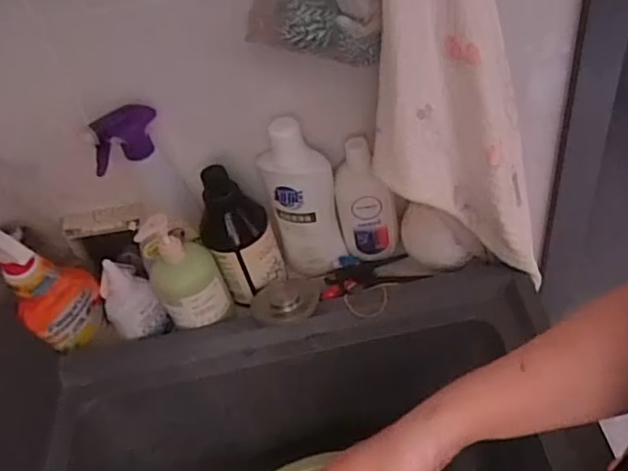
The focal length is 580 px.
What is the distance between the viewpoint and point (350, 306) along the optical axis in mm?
719

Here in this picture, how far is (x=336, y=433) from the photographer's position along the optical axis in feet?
2.529

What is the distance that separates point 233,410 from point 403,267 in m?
0.285

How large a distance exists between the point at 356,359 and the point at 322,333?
0.171ft

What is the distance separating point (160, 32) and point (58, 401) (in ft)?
1.402

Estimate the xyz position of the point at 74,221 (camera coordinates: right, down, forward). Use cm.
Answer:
(-29.4, -1.8, 76.1)

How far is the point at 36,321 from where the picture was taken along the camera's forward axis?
70.5 cm

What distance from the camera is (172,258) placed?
2.284ft

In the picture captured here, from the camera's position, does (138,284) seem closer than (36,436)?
No

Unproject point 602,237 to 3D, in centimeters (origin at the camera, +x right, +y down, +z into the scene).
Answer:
(95.3, 0.8, 183.8)

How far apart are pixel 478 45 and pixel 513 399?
332 millimetres

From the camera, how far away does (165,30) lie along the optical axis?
0.617m

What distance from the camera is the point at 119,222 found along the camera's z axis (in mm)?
760

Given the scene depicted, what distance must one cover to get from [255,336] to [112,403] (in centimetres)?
18.3

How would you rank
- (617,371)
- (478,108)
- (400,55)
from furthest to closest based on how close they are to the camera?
(478,108), (400,55), (617,371)

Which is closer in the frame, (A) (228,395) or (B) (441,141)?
(B) (441,141)

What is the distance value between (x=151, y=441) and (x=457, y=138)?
0.522 metres

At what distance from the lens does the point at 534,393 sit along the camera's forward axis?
408mm

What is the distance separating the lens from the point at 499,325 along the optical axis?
0.699 meters

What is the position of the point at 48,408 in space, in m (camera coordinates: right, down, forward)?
(-0.292, 0.192, 0.688)

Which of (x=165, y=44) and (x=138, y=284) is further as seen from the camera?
(x=138, y=284)

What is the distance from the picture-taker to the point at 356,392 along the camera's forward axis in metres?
0.741

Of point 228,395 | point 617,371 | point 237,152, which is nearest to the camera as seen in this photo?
point 617,371
